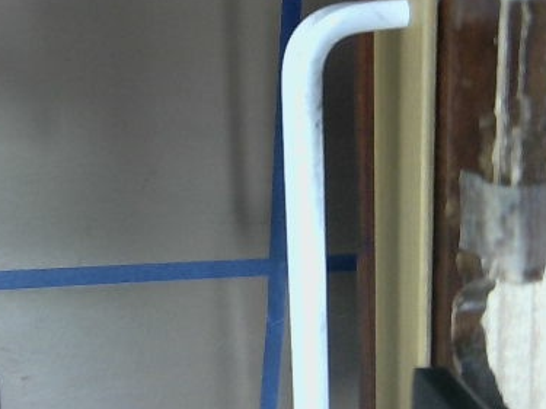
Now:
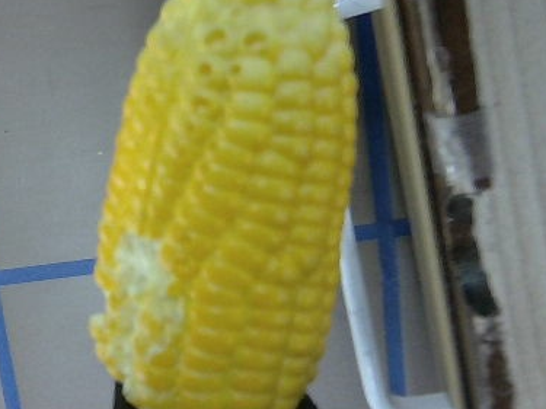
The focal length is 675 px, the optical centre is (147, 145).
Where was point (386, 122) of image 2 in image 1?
hidden
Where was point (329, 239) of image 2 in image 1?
moved
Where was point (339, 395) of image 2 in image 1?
out of view
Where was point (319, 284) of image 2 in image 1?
moved
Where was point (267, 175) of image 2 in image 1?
moved
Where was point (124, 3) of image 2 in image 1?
out of view
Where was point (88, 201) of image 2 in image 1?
out of view
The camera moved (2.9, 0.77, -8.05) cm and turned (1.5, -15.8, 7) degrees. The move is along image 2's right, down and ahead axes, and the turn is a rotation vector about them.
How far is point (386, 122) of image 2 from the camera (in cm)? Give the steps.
In image 1: hidden, so can't triangulate
Estimated depth ≈ 39.3 cm
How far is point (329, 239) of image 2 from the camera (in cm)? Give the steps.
In image 1: it moved, so can't triangulate
Estimated depth ≈ 11.2 cm
